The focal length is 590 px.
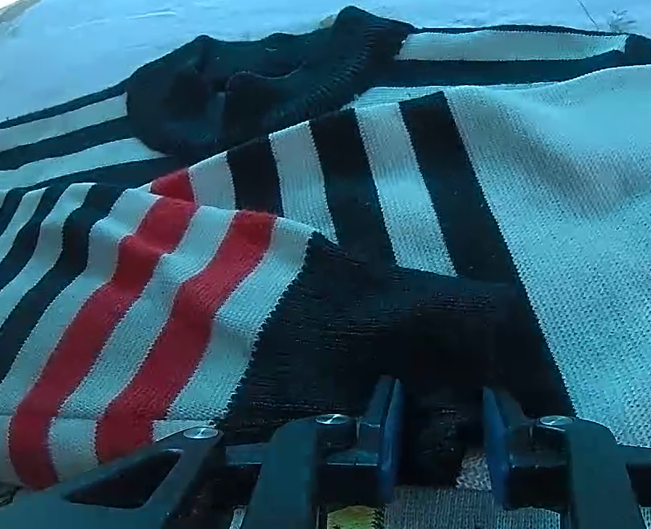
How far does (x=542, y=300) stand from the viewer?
171 mm

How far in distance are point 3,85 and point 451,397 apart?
1.407 feet

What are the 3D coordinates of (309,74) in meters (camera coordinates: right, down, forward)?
(-0.010, -0.093, 0.289)

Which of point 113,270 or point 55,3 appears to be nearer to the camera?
point 113,270

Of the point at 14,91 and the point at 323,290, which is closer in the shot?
the point at 323,290

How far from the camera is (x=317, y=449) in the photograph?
89 mm

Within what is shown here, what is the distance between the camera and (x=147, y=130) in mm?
300

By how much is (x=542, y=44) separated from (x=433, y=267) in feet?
0.468

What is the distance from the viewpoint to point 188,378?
183mm

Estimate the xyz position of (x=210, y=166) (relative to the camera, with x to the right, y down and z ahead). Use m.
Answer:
(-0.049, -0.041, 0.251)

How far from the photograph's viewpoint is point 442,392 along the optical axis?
156 millimetres

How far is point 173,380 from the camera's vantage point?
18.3 centimetres

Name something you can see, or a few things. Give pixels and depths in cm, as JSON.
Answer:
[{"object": "black cuff", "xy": [395, 329], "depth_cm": 16.8}, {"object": "sweater", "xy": [645, 218], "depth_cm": 17.4}]

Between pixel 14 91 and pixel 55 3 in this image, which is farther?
pixel 55 3

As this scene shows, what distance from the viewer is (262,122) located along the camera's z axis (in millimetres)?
273

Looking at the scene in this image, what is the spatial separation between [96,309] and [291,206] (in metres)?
0.084

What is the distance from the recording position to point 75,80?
1.237 ft

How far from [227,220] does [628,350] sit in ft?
0.486
